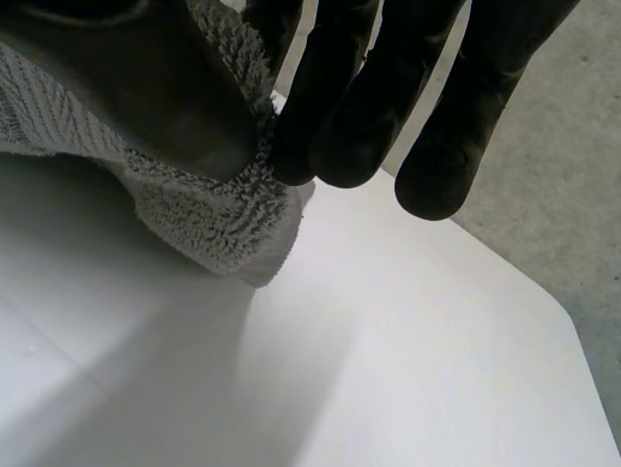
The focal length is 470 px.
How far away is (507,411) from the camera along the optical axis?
0.358 meters

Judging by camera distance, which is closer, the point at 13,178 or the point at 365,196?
the point at 13,178

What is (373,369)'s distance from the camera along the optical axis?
0.990 ft

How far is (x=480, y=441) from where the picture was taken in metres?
0.309

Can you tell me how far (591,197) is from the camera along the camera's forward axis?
23.79 inches

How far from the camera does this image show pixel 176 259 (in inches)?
10.67

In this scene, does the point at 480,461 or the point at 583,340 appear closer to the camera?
the point at 480,461

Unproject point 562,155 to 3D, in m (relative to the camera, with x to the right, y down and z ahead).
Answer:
(0.313, -0.097, 0.600)

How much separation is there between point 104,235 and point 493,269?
18.99 inches

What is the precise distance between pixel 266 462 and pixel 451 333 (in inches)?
9.42

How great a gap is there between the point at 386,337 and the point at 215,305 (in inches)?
5.33

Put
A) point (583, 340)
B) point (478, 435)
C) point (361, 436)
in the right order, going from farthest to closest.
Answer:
point (583, 340), point (478, 435), point (361, 436)

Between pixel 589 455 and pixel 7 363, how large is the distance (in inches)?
16.10

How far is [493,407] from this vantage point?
13.82 inches

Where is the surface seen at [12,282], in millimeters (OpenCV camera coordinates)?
(-130, 22, 199)

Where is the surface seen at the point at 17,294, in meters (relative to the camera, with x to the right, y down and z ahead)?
(-0.126, 0.026, 0.196)

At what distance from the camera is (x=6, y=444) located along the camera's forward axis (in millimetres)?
152

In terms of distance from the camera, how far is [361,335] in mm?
321

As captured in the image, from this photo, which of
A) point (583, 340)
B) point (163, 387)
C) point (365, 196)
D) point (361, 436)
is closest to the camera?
point (163, 387)

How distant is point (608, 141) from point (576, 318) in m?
0.239

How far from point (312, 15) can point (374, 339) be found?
49.0 centimetres

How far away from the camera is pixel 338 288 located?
0.350 metres

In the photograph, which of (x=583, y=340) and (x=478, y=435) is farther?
(x=583, y=340)
